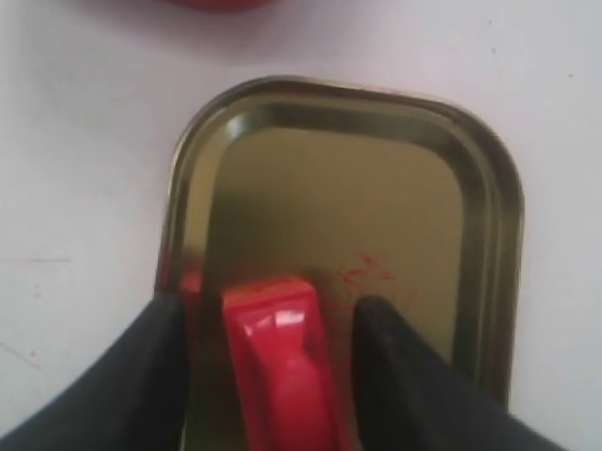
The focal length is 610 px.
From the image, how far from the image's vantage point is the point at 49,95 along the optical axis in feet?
0.47

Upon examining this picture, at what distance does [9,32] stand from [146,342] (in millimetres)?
91

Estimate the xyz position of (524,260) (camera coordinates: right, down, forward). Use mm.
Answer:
(55, 9, 158)

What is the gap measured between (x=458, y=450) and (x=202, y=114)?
9.7cm

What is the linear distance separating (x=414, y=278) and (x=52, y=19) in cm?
10.8

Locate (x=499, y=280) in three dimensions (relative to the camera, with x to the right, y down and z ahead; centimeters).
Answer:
(4.9, 1.3, 15.5)

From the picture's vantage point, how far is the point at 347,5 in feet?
0.50

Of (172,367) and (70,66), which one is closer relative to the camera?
(172,367)

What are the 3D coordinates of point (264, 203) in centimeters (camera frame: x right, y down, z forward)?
(-0.9, -0.5, 14.7)

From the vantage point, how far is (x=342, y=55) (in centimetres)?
15.2

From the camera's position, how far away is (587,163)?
6.32 inches

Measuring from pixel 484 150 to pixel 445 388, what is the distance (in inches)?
3.27

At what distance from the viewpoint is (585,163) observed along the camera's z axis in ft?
0.53

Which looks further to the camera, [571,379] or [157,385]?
[571,379]

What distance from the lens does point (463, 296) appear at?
0.15 metres

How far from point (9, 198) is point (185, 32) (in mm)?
58

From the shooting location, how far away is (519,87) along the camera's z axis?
159 millimetres

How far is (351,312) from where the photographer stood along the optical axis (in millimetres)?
150

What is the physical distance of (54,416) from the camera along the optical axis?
78mm
